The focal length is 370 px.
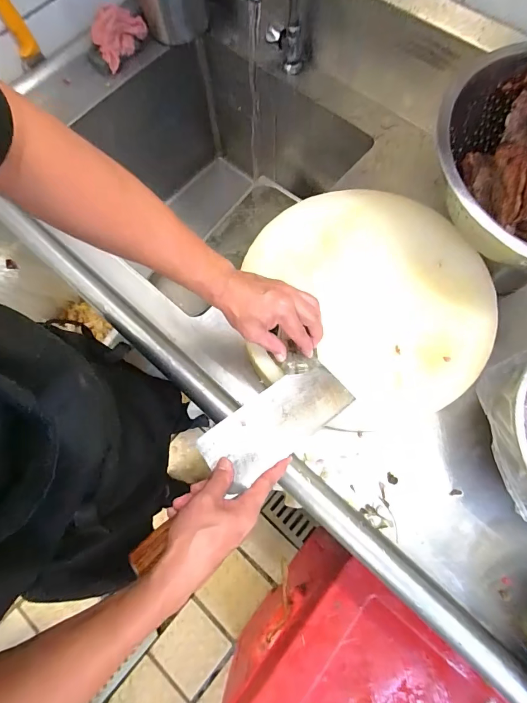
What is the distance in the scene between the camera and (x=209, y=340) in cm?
62.9

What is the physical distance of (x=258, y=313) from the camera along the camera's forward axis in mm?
432

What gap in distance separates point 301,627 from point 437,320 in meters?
0.60

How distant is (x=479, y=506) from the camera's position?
0.51 m

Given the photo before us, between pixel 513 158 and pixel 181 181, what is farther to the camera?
pixel 181 181

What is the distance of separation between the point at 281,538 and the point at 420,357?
95.1 centimetres

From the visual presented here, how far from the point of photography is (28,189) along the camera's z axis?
0.31 metres

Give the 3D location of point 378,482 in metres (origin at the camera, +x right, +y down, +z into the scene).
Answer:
(0.166, 0.188, 0.529)

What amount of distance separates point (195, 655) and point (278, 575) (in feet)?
1.09

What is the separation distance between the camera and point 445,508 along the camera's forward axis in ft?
1.69

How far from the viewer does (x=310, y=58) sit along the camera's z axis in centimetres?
73.2

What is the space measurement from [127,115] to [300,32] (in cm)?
45.3

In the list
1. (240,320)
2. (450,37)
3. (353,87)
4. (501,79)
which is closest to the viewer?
(240,320)

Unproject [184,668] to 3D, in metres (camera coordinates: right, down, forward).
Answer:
(-0.237, 0.950, 1.104)

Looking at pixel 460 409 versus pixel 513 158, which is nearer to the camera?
pixel 513 158

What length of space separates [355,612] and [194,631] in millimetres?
705

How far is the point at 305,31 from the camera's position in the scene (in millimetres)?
695

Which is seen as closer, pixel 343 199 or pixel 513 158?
pixel 513 158

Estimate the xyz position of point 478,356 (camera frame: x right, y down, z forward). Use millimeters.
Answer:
(282, 6, 482)

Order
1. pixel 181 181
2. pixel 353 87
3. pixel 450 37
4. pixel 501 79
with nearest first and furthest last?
1. pixel 501 79
2. pixel 450 37
3. pixel 353 87
4. pixel 181 181

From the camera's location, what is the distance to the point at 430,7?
0.56 meters

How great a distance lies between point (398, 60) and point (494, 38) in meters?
0.15

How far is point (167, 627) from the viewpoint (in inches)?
45.07
